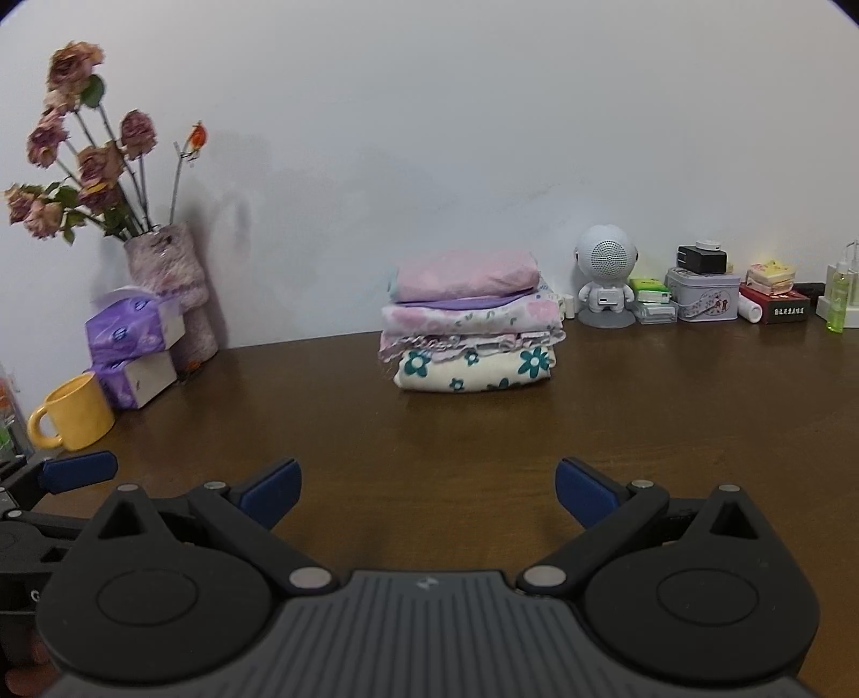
Prompt: Which way, right or left, should the flower vase be shifted to be centred horizontally in the image?
[A] left
[B] right
Response: B

Prompt: The flower vase: which way does the pink garment at (451, 275) have to move to get there, right or left?
[A] right
[B] left
Response: B

